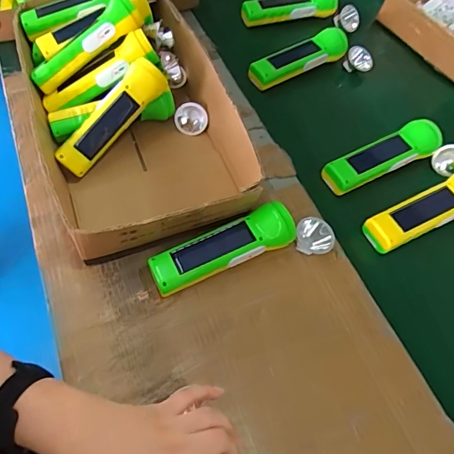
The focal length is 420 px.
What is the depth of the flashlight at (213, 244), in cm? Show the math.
Endpoints: (153, 279), (292, 217)
Actual size ~ 17.1 cm
Apparent size = sqrt((292 - 153)**2 + (279 - 217)**2) = 152 px
Depth = focal length * actual size / apparent size = 420 * 17.1 / 152 = 47.3 cm
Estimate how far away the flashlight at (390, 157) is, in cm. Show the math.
Endpoints: (327, 186), (439, 129)
Actual size ~ 16.8 cm
Apparent size = sqrt((439 - 327)**2 + (186 - 129)**2) = 126 px
Depth = focal length * actual size / apparent size = 420 * 16.8 / 126 = 56.0 cm
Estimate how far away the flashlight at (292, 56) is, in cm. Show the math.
Endpoints: (251, 82), (347, 37)
Actual size ~ 16.6 cm
Apparent size = sqrt((347 - 251)**2 + (82 - 37)**2) = 106 px
Depth = focal length * actual size / apparent size = 420 * 16.6 / 106 = 65.8 cm
